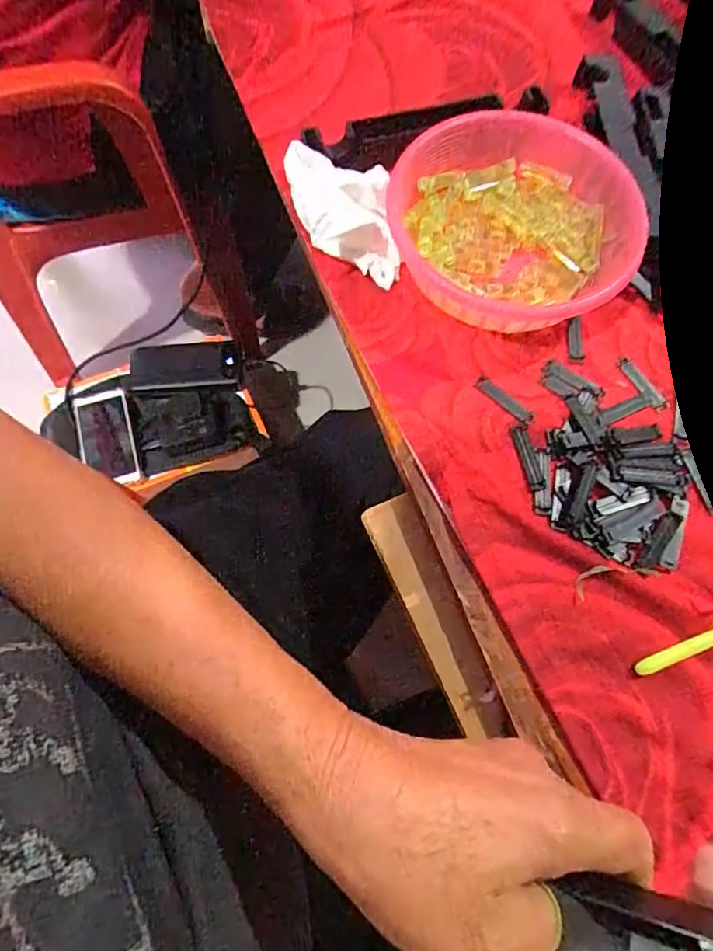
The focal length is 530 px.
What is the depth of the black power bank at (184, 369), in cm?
74.5
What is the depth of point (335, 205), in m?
0.33
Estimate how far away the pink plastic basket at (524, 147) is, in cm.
37.7
